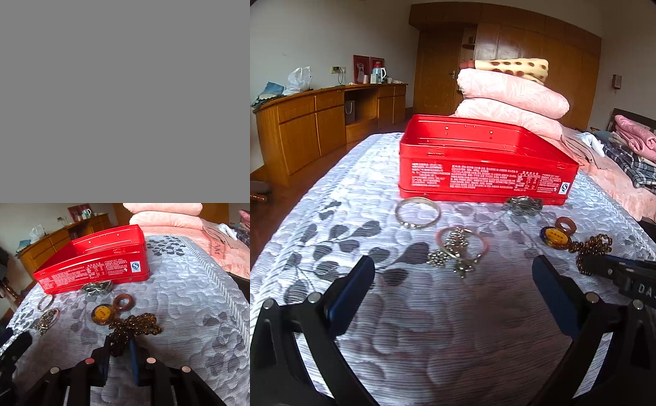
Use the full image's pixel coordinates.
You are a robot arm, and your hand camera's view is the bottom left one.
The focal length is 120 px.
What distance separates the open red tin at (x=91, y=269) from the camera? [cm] Around 18.6 cm.
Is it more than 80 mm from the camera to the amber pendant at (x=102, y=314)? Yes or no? Yes.
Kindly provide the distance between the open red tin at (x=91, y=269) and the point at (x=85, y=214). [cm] Around 246.5 cm.
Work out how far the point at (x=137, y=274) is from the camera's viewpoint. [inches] Around 7.5 in.
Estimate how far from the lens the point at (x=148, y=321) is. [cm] Around 13.1 cm.
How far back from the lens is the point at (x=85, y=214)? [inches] Around 68.0 in.
